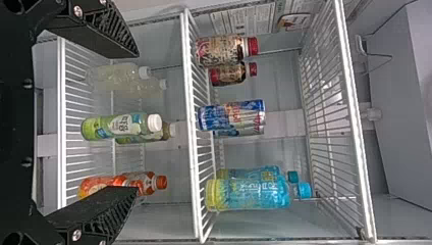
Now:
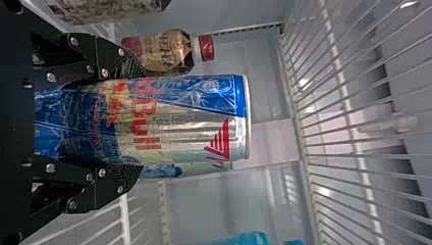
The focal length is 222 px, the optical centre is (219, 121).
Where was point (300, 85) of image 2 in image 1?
[309, 87]
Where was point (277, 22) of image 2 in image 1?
[297, 47]
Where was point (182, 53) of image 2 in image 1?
[240, 73]
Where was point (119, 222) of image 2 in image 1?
[210, 153]
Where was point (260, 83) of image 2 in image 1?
[284, 85]
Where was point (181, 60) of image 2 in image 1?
[239, 77]
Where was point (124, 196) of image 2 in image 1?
[212, 142]
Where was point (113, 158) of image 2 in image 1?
[226, 121]
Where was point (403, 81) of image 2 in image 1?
[377, 88]
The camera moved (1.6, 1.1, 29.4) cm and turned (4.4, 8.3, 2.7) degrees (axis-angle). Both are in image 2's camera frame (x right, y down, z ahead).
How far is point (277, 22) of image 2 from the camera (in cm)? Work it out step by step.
In image 1: (297, 47)
Lens distortion: small
With the camera's turn undone = (297, 47) rotated by (-4.4, -8.3, -2.7) degrees = (258, 65)
Parallax in y = 65 - 22 = 43 px
Pixels from centre = 65 - 121 = -56 px
Depth = (focal length * move down - pixels from centre * move ahead) / parallax = (222 * 1.1 - (-56) * 29.4) / 43 = (244.2 - (-1646.4)) / 43 = 1890.6 / 43 = 44.0 cm
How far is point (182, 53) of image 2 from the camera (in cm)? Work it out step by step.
In image 1: (240, 73)
Lens distortion: small
With the camera's turn undone = (240, 73) rotated by (-4.4, -8.3, -2.7) degrees = (206, 91)
Parallax in y = 91 - 53 = 38 px
Pixels from centre = 91 - 121 = -30 px
Depth = (focal length * move down - pixels from centre * move ahead) / parallax = (222 * 1.1 - (-30) * 29.4) / 38 = (244.2 - (-882)) / 38 = 1126.2 / 38 = 29.6 cm
